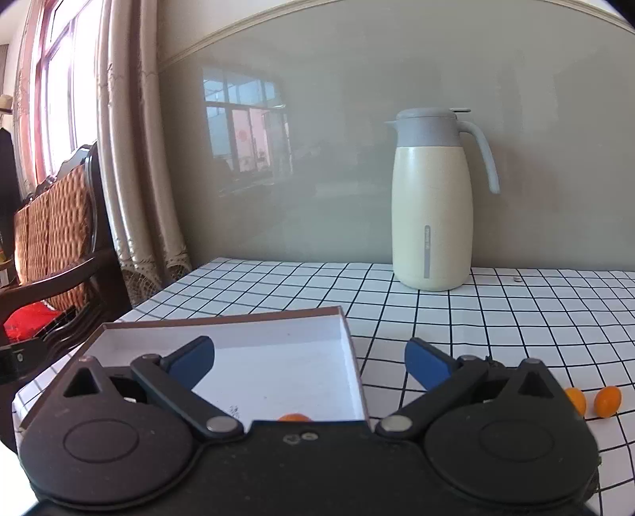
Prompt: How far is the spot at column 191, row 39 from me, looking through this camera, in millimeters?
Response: Looks like 533 mm.

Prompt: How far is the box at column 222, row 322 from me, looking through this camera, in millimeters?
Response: Looks like 338 mm.

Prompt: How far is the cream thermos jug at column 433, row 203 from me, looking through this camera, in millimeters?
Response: Looks like 381 mm.

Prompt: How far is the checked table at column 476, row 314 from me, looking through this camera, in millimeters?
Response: Looks like 353 mm.

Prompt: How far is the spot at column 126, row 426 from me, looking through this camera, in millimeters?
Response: Looks like 48 mm.

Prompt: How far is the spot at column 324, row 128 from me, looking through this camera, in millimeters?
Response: Looks like 517 mm.

